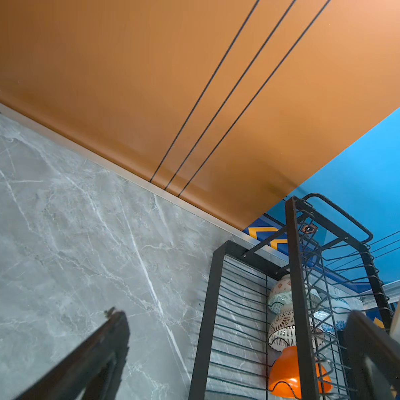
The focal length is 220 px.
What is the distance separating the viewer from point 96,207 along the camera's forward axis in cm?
44.7

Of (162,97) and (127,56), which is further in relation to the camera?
(162,97)

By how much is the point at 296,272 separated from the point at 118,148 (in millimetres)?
423

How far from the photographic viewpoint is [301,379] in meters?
0.199

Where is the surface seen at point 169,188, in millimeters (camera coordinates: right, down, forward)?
(-67, -26, 568)

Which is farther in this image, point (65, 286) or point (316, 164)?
point (316, 164)

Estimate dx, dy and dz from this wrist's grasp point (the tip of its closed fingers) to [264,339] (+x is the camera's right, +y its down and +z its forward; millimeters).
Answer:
(124, 227, 370)

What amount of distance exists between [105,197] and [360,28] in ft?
1.606

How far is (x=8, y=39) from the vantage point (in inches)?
15.77

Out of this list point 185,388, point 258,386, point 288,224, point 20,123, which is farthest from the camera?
point 20,123

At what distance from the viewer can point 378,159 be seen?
394 mm

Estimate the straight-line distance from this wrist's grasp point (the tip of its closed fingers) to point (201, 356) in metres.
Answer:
0.312

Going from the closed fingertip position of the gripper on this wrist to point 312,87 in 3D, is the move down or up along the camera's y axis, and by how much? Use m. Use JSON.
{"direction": "up", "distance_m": 0.222}

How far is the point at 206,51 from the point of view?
1.118 feet

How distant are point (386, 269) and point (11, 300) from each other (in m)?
0.909

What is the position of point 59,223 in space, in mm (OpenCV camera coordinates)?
(-218, 35, 407)

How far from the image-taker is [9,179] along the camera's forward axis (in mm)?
407

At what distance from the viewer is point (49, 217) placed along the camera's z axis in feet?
1.325

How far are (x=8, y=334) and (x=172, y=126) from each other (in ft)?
1.173

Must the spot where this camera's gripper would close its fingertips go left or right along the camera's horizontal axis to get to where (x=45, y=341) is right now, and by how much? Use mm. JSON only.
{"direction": "left", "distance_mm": 207}

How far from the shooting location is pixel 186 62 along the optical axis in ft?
1.179

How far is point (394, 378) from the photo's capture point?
61mm

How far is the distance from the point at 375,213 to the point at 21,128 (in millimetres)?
761

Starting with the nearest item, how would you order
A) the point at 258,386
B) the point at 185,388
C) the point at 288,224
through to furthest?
the point at 288,224 → the point at 185,388 → the point at 258,386

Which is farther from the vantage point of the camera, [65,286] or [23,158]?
[23,158]

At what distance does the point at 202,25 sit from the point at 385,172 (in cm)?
43.2

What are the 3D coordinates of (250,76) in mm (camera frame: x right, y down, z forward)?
(83, -187, 349)
